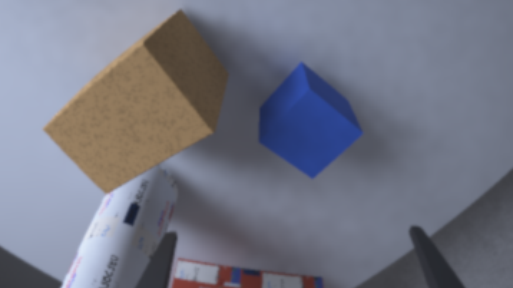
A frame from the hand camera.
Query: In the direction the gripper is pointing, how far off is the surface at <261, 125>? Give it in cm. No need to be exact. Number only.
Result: 9
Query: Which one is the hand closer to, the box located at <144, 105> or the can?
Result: box
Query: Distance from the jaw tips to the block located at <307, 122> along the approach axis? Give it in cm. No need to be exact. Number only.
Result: 7
